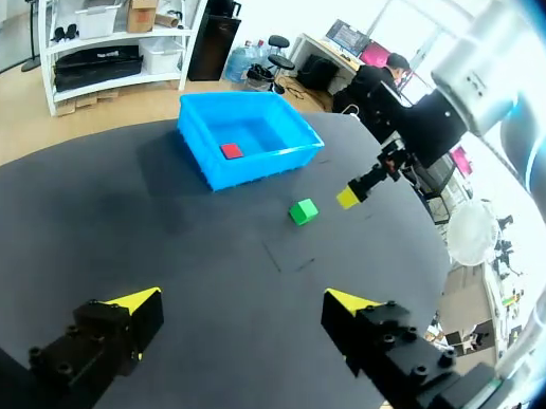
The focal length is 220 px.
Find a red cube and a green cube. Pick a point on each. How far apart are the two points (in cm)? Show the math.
Red cube: pixel (231, 150), depth ~ 34.7 cm
Green cube: pixel (303, 210), depth ~ 34.0 cm
Gap across the image ~ 14.8 cm
Depth gap = 34.7 - 34.0 = 0.7 cm
Distance = sqrt(gap across the image**2 + depth gap**2) = sqrt(14.8**2 + 0.7**2) = 14.8 cm
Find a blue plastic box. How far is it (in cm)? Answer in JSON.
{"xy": [211, 174], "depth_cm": 32.2}
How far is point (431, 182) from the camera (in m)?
1.277
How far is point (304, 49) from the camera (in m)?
2.128
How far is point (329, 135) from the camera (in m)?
0.564
